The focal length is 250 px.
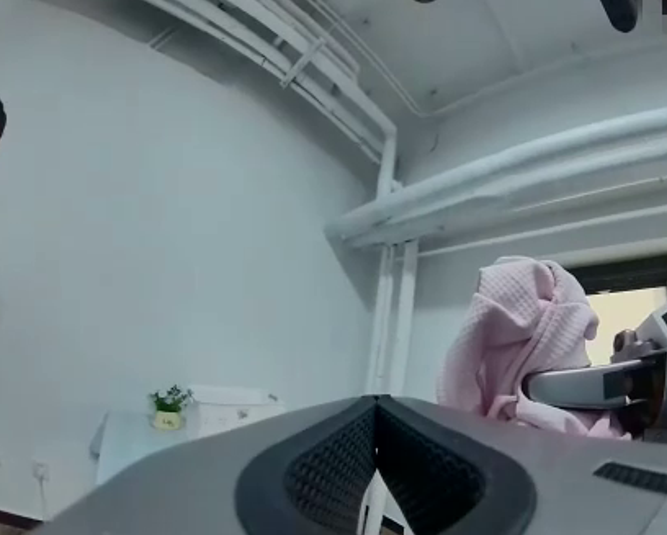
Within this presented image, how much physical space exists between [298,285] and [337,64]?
1360 millimetres

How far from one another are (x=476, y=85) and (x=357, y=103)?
3.295 ft

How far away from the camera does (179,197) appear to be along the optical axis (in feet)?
3.747

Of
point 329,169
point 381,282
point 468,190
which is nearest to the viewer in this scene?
point 468,190

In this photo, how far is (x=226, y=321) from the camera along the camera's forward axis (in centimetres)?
121.8

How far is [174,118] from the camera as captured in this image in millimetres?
1137

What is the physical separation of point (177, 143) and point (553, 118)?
6.814ft

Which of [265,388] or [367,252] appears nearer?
[265,388]

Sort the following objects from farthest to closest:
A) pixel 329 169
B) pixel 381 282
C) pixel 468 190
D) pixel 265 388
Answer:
1. pixel 329 169
2. pixel 381 282
3. pixel 265 388
4. pixel 468 190

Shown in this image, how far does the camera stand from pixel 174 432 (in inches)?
34.60

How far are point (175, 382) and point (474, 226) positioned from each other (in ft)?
5.930

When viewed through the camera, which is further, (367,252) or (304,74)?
(367,252)

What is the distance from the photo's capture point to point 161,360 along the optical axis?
99.7 cm

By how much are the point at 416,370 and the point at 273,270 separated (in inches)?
40.08

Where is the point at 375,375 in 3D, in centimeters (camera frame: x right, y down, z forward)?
(23.2, 63.7, 136.1)

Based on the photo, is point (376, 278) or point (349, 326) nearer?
point (349, 326)

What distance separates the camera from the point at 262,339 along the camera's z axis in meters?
1.322

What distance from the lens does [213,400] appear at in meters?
0.829

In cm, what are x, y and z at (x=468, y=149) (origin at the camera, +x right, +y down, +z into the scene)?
(84.4, -77.7, 135.8)

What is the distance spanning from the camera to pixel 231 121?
134.4 cm

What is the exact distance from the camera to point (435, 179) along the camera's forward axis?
1.078 metres

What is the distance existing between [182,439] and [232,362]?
1.430ft

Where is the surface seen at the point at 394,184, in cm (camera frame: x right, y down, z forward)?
(36.4, -51.5, 143.4)
